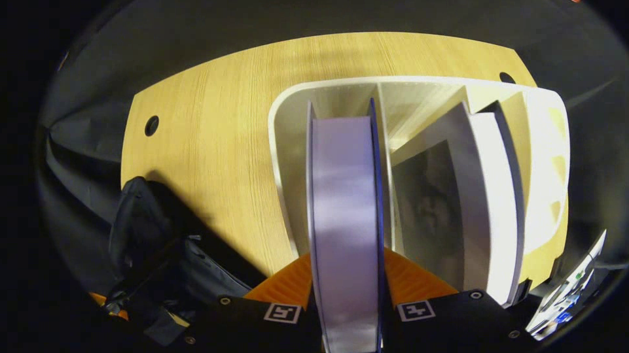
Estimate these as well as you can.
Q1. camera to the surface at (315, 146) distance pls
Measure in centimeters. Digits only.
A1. 12.7

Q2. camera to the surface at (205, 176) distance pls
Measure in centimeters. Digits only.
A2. 37.1

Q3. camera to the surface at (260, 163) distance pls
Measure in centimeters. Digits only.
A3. 35.2

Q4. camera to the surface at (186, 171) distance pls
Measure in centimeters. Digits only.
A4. 38.0

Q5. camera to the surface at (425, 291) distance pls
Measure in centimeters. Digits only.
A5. 8.0

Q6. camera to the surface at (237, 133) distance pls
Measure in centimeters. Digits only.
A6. 36.3

